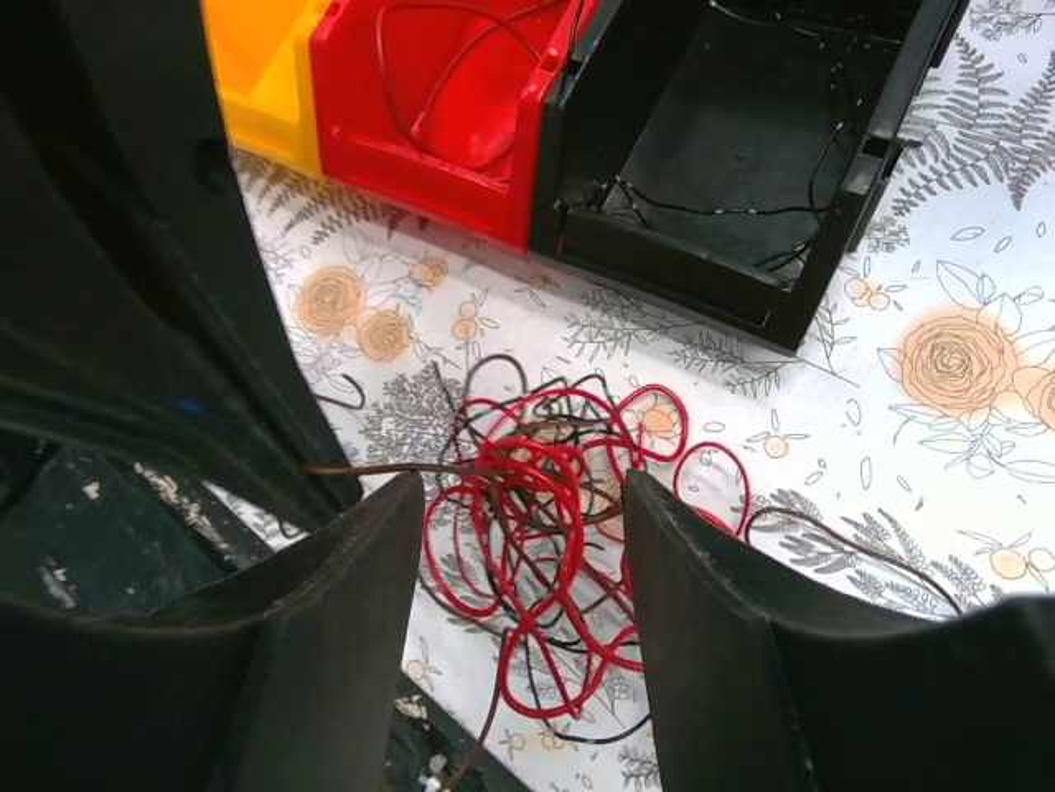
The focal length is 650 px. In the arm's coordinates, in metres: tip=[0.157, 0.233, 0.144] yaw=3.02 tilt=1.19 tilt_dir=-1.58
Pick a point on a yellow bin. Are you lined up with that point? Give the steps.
Yellow bin: pixel (257, 37)
Where the gripper would land if lowered vertically: (607, 541)
Offset right in the image ≈ -0.196 m
Offset up in the image ≈ 0.296 m
Image right, in the arm's axes = (cos(yaw), sin(yaw)) = (cos(3.02), sin(3.02)) = (-0.993, 0.121)
Image up, in the arm's axes = (-sin(yaw), cos(yaw)) = (-0.121, -0.993)
Move = offset right * image right + offset up * image up = -0.196 * (-0.993, 0.121) + 0.296 * (-0.121, -0.993) = (0.159, -0.318) m
Target = tip + move = (0.157, 0.233) + (0.159, -0.318) = (0.316, -0.085) m
Distance to move = sqrt(0.159^2 + (-0.318)^2) = 0.356 m
Lined up (within 0.02 m)? 0.356 >= 0.02, so no
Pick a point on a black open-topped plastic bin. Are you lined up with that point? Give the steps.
Black open-topped plastic bin: pixel (698, 114)
Where the gripper would land if lowered vertically: (607, 541)
Offset right in the image ≈ 0.051 m
Offset up in the image ≈ 0.201 m
Image right, in the arm's axes = (cos(yaw), sin(yaw)) = (cos(3.02), sin(3.02)) = (-0.993, 0.121)
Image up, in the arm's axes = (-sin(yaw), cos(yaw)) = (-0.121, -0.993)
Move = offset right * image right + offset up * image up = 0.051 * (-0.993, 0.121) + 0.201 * (-0.121, -0.993) = (-0.075, -0.193) m
Target = tip + move = (0.157, 0.233) + (-0.075, -0.193) = (0.082, 0.040) m
Distance to move = sqrt((-0.075)^2 + (-0.193)^2) = 0.207 m
Lined up (within 0.02 m)? 0.207 >= 0.02, so no
